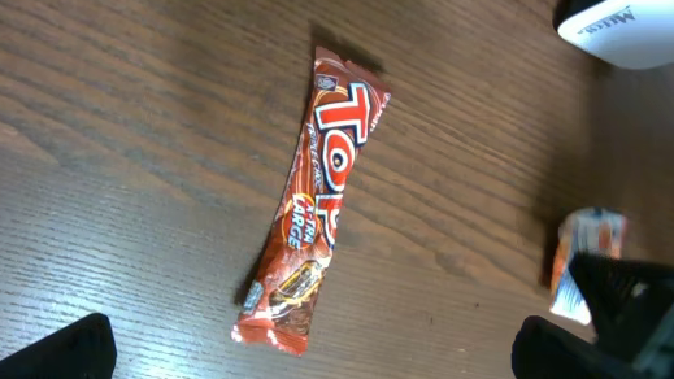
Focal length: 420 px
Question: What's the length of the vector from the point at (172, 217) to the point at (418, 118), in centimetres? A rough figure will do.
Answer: around 17 cm

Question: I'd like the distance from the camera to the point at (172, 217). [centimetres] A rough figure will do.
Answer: around 23 cm

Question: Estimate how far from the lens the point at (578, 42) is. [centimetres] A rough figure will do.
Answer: around 31 cm

